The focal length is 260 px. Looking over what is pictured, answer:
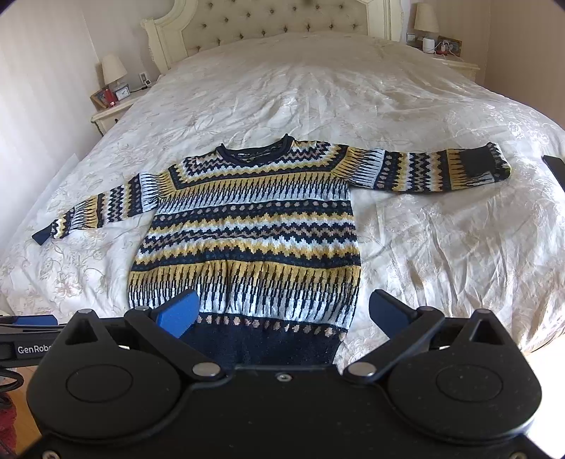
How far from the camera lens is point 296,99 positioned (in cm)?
78.4

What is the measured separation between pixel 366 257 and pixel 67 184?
2.881 feet

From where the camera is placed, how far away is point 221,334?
339mm

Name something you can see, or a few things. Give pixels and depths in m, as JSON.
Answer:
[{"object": "tufted headboard", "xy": [268, 25], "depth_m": 1.370}, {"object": "cream floral bedspread", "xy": [441, 240], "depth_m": 0.347}]

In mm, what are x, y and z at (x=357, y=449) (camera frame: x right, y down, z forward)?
(13, 39, 33)

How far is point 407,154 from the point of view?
0.49 meters

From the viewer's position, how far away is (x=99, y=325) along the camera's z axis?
0.221ft

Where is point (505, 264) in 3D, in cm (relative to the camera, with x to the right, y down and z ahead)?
(31.7, 5.0, 27.7)

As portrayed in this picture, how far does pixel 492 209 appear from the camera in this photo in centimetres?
32.0

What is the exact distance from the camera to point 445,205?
1.246 ft

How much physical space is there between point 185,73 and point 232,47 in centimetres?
36.6

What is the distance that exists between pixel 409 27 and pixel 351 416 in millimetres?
2249

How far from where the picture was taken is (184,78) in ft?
3.85

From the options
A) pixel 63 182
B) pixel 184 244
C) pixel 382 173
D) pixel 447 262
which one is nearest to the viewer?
pixel 447 262

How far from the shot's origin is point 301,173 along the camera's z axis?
517 mm

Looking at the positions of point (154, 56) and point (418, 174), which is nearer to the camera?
point (418, 174)

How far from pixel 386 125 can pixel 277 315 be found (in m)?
0.51

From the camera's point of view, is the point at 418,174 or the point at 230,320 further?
the point at 418,174
